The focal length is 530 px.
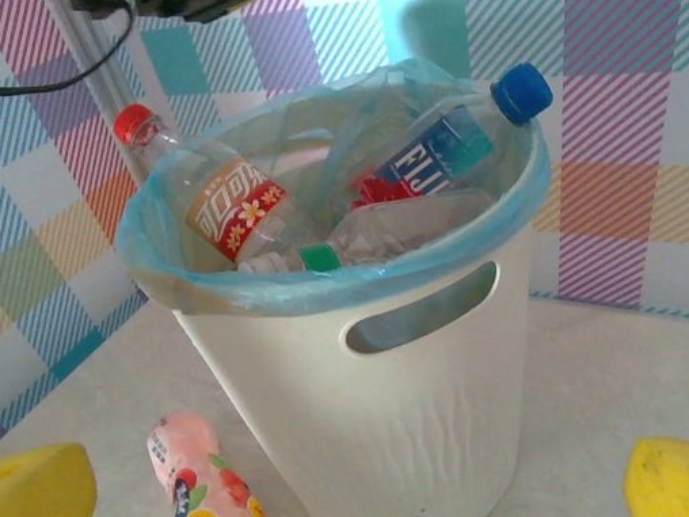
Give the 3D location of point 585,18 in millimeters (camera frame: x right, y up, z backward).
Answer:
(208, 208, -459)

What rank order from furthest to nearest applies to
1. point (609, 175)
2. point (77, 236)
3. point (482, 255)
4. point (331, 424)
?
point (77, 236)
point (609, 175)
point (331, 424)
point (482, 255)

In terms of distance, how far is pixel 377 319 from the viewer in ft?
0.832

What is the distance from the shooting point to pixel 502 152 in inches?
14.03

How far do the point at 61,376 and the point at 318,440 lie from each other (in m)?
0.595

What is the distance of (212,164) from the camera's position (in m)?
0.373

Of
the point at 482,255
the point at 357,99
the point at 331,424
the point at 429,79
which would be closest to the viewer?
the point at 482,255

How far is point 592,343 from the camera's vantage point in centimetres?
55.5

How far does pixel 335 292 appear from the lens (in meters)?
0.236

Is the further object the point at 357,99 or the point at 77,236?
the point at 77,236

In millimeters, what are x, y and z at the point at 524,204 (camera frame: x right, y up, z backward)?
(90, 27, -267)

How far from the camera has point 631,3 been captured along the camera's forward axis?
43.8cm

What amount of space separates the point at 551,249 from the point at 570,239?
25 millimetres

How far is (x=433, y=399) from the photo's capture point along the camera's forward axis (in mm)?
304

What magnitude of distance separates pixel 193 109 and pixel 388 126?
1.303ft

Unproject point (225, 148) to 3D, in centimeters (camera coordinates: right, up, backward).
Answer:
(-8.8, 8.1, -39.6)

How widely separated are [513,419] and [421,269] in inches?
8.62

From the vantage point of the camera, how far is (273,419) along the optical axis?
0.322 meters

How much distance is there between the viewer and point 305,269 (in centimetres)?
26.8

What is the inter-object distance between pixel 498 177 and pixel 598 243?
0.279 m

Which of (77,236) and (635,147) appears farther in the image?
(77,236)

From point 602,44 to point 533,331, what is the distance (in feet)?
0.972

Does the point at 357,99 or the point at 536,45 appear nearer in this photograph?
the point at 357,99
